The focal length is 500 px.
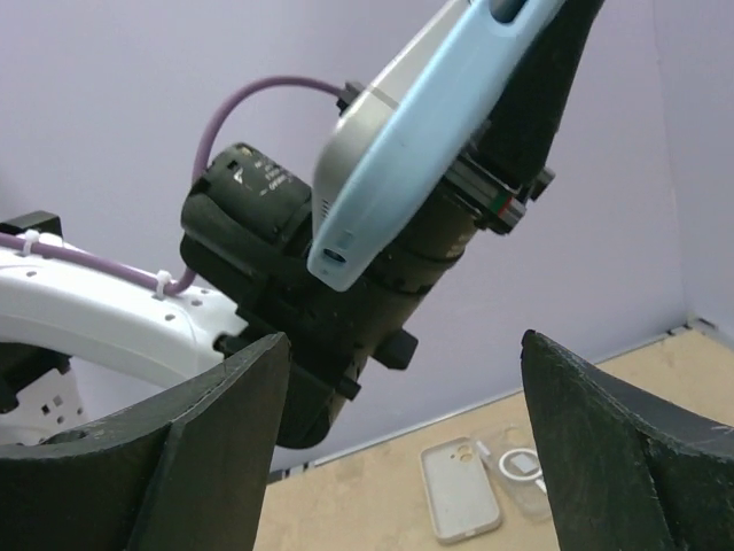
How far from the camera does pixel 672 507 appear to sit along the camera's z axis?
0.195 feet

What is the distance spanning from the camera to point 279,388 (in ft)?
0.45

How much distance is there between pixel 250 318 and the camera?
0.854ft

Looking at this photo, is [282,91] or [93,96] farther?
[93,96]

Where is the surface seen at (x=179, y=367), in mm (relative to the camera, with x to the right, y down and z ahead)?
(-104, 52, 285)

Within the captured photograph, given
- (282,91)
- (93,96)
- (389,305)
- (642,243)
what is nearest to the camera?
(389,305)

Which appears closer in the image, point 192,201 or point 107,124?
point 192,201

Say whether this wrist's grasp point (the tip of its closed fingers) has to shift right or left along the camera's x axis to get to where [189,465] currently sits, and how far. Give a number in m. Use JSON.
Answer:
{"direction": "left", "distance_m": 0.039}

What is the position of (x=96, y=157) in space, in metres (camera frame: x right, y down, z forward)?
(-0.369, -0.161, 0.711)

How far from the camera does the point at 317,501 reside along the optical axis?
659 mm

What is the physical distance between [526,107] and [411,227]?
0.07 m

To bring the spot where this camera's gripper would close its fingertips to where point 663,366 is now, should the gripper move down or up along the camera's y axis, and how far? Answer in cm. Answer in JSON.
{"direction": "down", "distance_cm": 10.0}

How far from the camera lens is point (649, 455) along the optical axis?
0.215ft

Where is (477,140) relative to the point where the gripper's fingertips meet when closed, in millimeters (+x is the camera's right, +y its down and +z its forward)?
(26, -72, 13)

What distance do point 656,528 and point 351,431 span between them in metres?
0.76

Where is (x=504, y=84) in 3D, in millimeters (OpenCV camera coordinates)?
(23, -32, 83)

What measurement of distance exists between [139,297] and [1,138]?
1.942 ft

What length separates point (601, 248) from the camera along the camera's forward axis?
73.1 centimetres

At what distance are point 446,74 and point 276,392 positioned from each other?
3.67 inches

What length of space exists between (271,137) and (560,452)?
616 mm

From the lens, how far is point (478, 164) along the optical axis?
16.6 cm

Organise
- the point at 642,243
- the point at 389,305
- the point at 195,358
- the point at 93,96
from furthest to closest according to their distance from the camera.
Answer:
1. the point at 642,243
2. the point at 93,96
3. the point at 195,358
4. the point at 389,305

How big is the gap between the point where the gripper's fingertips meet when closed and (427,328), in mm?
607

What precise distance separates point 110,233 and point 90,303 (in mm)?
496

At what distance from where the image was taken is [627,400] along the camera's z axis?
0.09 m

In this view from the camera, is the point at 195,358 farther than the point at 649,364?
No

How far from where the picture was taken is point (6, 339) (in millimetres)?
322
